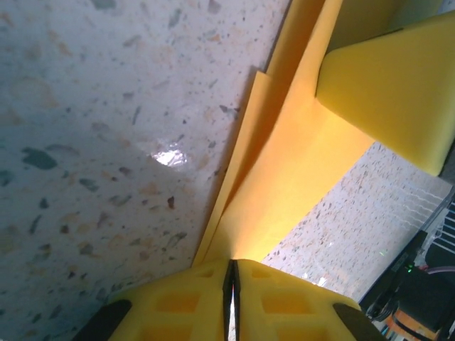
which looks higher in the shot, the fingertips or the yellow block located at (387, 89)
the yellow block located at (387, 89)
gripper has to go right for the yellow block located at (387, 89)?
yep
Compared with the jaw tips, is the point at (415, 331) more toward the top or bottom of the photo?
bottom
